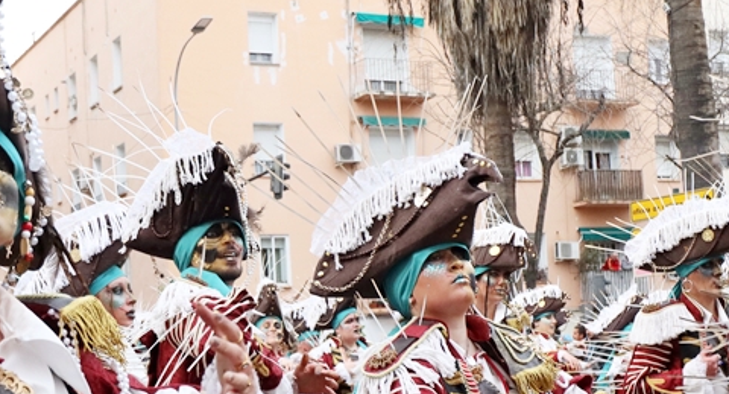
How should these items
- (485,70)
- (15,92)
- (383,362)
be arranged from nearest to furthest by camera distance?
(15,92) < (383,362) < (485,70)

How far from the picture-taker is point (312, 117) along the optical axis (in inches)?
1096

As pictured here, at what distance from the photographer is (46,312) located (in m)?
2.88

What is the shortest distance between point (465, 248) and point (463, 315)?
25cm

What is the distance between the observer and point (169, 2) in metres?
27.7

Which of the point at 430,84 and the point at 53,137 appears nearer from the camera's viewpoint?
the point at 53,137

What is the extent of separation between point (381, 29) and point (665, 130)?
6.74 metres

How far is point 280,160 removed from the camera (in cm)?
507

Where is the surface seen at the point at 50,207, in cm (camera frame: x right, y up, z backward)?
(-74, -2, -308)

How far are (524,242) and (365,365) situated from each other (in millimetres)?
4120

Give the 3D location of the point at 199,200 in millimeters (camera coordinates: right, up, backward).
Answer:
(-756, -14, -6053)

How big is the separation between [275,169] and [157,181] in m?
0.85

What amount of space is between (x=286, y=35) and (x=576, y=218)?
33.1ft

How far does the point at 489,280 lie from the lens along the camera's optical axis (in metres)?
8.93

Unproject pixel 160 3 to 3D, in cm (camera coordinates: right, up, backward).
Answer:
(-425, 400, -2758)

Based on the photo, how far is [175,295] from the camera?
18.8 ft

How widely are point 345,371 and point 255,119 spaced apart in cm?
2058

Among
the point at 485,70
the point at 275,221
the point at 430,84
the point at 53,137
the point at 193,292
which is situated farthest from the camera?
the point at 275,221

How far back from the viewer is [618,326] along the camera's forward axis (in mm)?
11123

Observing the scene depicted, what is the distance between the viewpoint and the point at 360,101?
6.89 meters

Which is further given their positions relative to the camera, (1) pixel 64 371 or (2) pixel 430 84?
(2) pixel 430 84

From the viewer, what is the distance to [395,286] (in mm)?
4902
